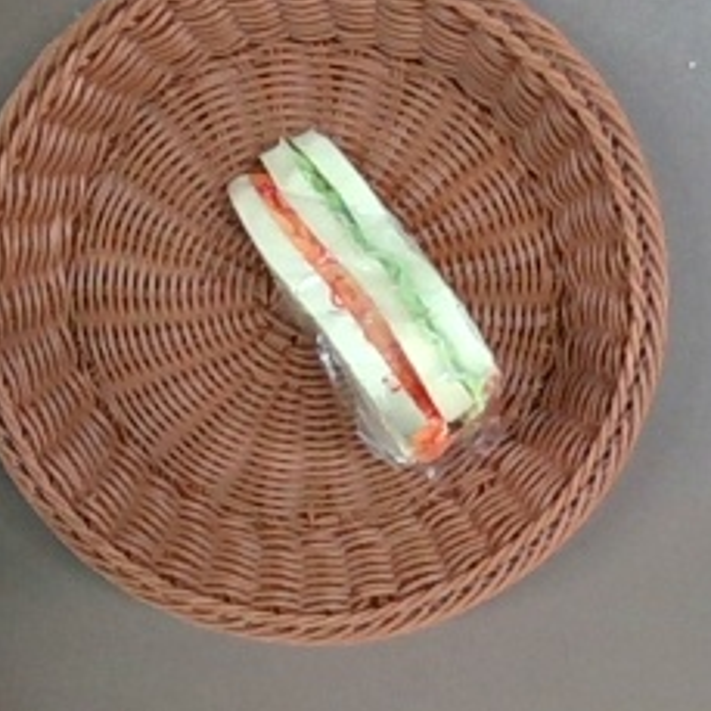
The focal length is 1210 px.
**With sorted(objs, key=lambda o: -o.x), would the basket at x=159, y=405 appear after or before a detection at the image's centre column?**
after

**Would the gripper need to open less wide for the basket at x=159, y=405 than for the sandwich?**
no

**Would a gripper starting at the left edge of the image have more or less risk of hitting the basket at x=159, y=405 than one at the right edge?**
more

